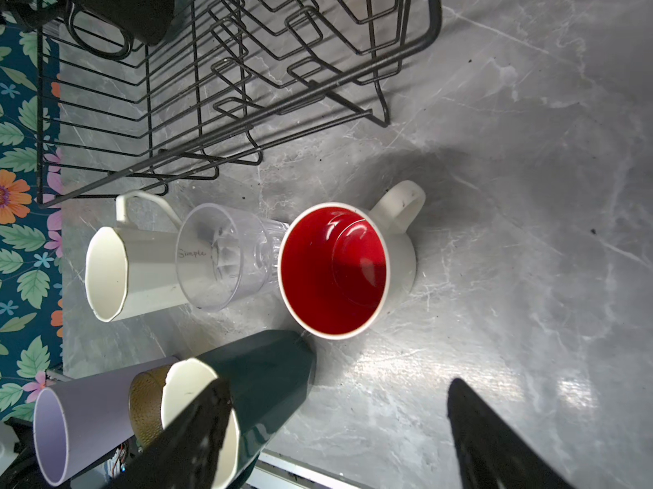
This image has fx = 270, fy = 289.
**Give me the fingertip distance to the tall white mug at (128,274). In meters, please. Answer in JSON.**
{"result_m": 0.231}

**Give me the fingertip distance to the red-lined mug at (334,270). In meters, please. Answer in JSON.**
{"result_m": 0.164}

